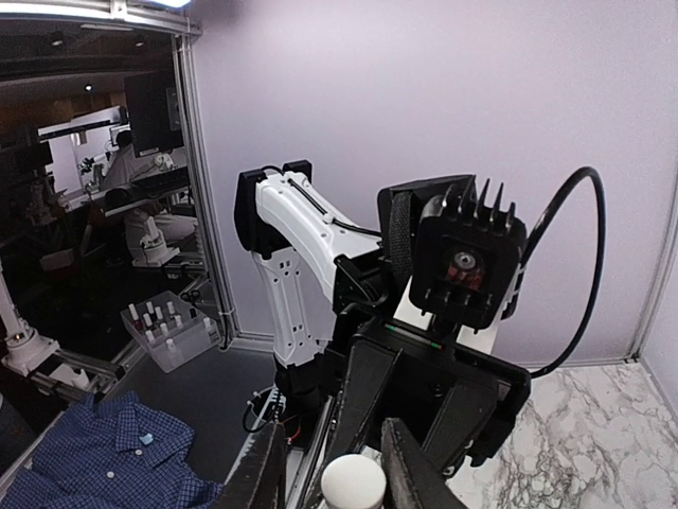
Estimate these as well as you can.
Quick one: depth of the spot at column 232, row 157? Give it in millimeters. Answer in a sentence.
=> The spot at column 232, row 157 sits 718 mm from the camera.
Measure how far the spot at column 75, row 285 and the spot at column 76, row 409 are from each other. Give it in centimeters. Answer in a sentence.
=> The Euclidean distance from the spot at column 75, row 285 to the spot at column 76, row 409 measures 270.8 cm.
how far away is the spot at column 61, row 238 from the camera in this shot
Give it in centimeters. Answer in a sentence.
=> The distance from the camera to the spot at column 61, row 238 is 269.8 cm.
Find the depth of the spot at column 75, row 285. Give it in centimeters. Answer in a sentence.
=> The range from the camera to the spot at column 75, row 285 is 268.9 cm.
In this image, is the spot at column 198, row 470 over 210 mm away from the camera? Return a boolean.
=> True
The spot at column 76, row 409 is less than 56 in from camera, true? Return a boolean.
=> True
